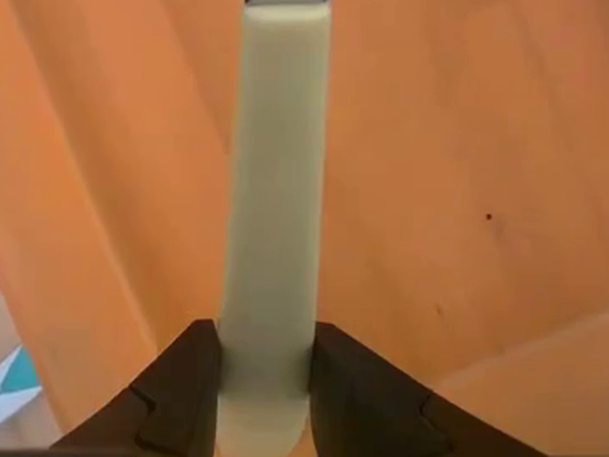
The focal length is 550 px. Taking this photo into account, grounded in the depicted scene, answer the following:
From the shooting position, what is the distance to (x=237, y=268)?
0.299ft

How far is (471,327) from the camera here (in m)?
0.17

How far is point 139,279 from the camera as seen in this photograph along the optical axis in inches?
6.28

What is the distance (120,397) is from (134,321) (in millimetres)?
96

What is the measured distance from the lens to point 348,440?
80mm

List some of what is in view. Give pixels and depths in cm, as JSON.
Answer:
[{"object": "cream-handled utensil", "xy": [274, 215], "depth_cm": 8.9}]

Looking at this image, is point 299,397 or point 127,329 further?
point 127,329

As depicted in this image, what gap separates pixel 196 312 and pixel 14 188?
0.07 metres

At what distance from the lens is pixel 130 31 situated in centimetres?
15.8

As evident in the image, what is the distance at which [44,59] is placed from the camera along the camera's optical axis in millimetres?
154

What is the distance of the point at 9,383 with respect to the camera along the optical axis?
0.14 m

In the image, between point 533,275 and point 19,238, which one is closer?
point 19,238

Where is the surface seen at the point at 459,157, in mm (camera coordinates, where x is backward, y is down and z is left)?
(-173, -21, -45)

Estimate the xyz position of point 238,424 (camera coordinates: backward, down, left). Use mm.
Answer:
(-97, 35, 12)

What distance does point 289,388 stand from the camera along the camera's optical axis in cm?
9.7

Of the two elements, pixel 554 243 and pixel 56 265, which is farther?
pixel 554 243

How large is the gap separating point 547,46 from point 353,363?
0.13 meters
